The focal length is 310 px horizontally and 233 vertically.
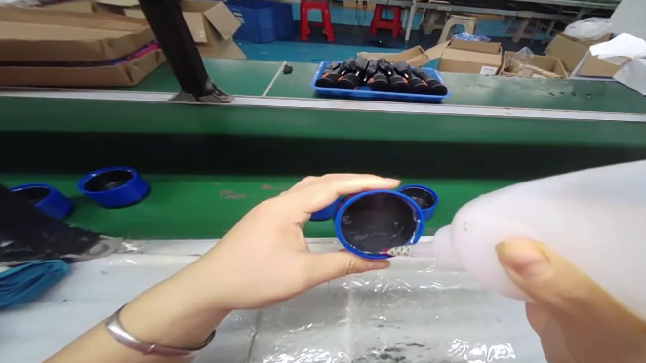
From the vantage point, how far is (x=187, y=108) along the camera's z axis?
2.309 ft

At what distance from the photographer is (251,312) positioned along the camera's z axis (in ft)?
1.080

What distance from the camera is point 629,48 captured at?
0.780 metres

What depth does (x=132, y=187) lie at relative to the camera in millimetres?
457

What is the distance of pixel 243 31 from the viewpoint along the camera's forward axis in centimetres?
317.8

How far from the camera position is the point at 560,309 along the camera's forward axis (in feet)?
0.291

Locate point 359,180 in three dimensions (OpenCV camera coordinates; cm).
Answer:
(2.5, -0.1, 20.0)

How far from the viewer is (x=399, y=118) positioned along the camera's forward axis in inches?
24.88

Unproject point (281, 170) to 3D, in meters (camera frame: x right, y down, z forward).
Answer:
(-0.101, -0.042, 0.858)

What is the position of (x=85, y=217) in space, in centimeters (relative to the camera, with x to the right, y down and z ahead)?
(-28.9, 5.8, 47.0)

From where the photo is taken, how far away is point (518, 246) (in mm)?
95

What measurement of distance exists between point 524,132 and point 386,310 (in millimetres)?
633

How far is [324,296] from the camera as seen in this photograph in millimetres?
333
